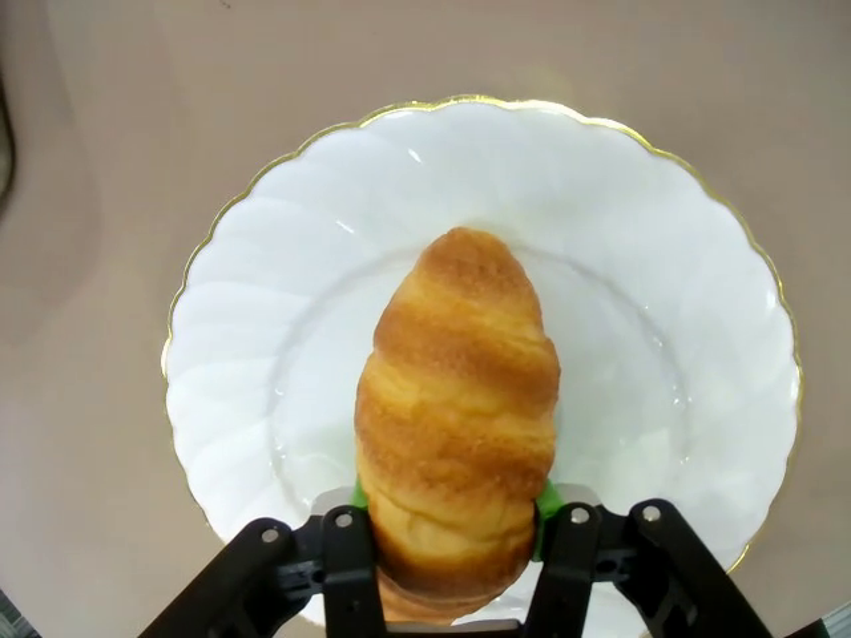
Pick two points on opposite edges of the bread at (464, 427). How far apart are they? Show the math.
Real span: about 4.9 cm
Opposite edges: (353, 421), (555, 432)
Span in the image = sqrt((555 - 353)^2 + (432 - 421)^2) = 202 px
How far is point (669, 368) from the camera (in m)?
0.130
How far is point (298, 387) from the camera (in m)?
0.153
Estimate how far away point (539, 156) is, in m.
0.115
